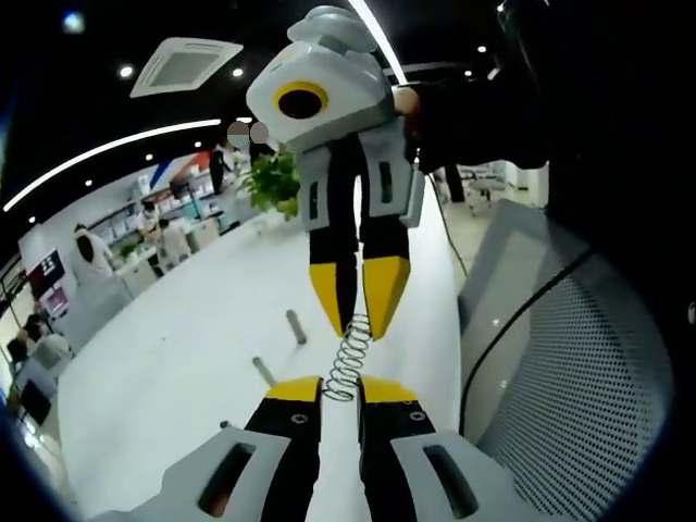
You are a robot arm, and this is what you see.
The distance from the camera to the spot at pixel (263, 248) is 81.4 cm.
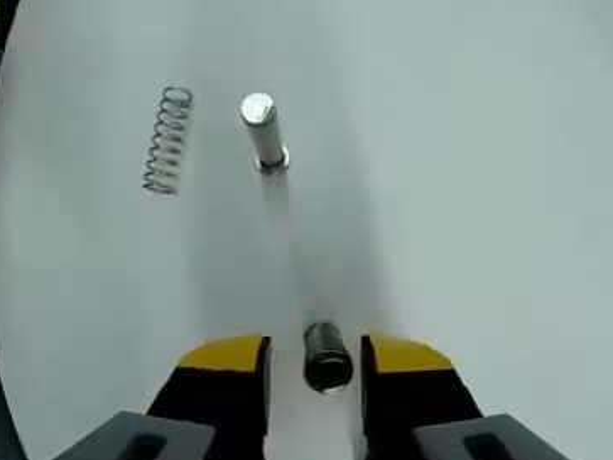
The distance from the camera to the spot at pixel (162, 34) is 17.7 cm.
